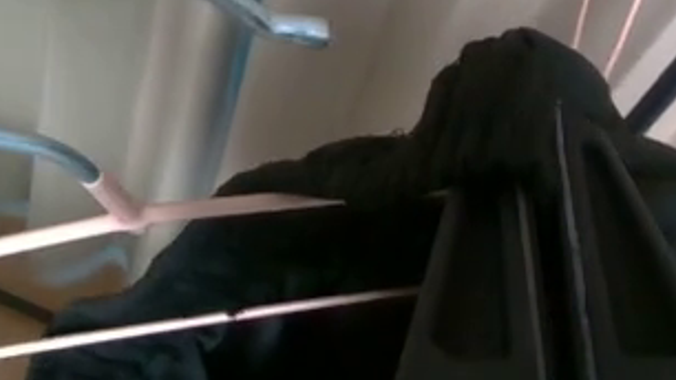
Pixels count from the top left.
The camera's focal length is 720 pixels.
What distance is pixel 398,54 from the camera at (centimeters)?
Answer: From where the picture was taken, pixel 398,54 is about 80.3 cm away.
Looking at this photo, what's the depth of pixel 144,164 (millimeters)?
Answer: The z-distance from the camera to pixel 144,164 is 1165 mm.
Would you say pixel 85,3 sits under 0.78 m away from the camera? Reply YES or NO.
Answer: NO
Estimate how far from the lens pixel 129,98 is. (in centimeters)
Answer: In this image, the depth of pixel 129,98 is roughly 107.7 cm.
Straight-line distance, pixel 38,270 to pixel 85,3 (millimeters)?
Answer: The segment joining pixel 38,270 and pixel 85,3 has a length of 628 mm.
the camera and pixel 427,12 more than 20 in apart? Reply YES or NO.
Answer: YES
